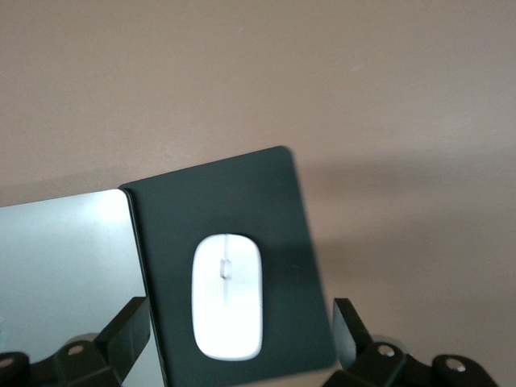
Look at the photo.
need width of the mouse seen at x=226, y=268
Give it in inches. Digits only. 2.4
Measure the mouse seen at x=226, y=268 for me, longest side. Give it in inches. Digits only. 4.4
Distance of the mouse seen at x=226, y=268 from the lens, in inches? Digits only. 10.5
